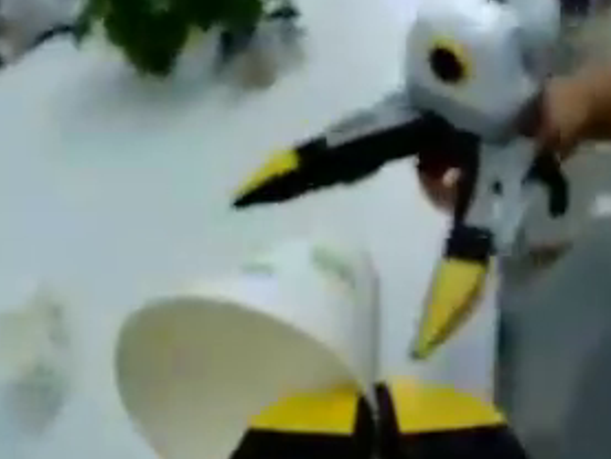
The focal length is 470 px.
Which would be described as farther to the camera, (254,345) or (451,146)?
(451,146)

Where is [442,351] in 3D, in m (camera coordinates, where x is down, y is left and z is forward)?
(0.124, -0.133, 0.445)

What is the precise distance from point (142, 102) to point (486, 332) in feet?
2.33

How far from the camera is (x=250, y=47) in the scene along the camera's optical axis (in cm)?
80.4

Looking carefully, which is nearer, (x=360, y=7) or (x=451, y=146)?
(x=451, y=146)

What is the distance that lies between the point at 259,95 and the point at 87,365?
562mm

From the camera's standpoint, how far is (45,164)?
27.55 inches

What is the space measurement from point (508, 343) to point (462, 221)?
30.6 centimetres

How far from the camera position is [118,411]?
16.07 inches

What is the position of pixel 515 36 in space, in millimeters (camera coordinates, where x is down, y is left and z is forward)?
(-96, -104, 204)

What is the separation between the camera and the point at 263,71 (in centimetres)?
83.4

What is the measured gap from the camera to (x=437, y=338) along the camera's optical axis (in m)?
0.19

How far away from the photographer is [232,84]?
0.86 m

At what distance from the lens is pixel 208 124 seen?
75.9 cm

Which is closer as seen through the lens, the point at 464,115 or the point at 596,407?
the point at 464,115

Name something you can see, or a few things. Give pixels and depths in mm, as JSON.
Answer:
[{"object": "paper cup", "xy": [245, 365], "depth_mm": 108}]

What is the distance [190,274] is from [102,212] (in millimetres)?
184

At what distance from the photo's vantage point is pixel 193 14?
719 mm
